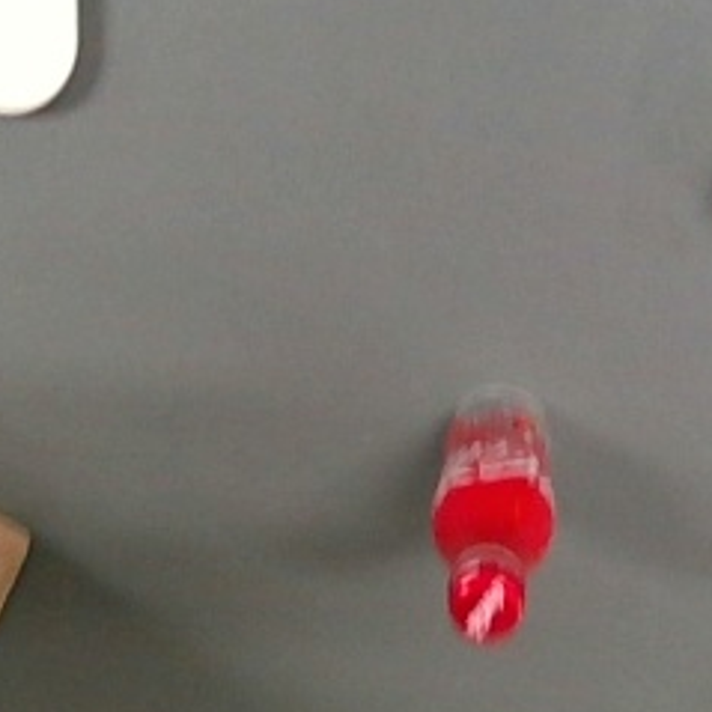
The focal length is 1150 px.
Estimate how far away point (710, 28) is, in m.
0.52
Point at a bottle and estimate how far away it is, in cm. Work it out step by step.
Position in the image: (493, 519)
Edge pixels: (433, 515), (552, 515)
Size in pixels = 552 - 433 = 119 px
Actual size ~ 4.8 cm
Depth = focal length * actual size / size in pixels = 1150 * 4.8 / 119 = 46.4 cm
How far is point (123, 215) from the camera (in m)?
0.56
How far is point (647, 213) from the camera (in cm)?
54.6
